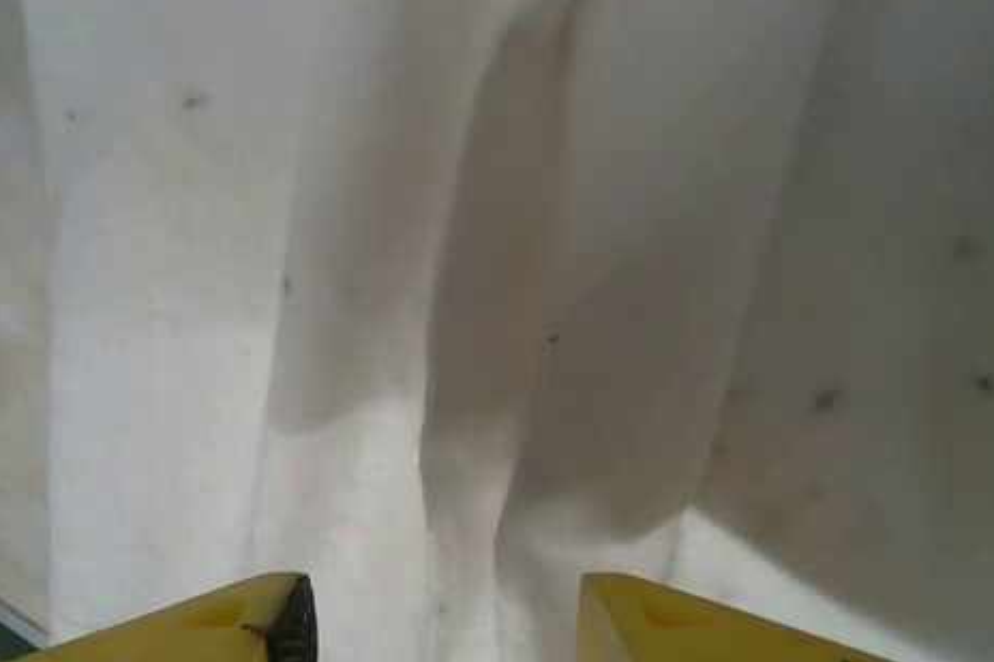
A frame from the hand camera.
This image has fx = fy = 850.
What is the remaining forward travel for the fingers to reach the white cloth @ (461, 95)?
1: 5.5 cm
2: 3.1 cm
2: 3.1 cm
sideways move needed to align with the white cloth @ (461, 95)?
right by 0.2 cm
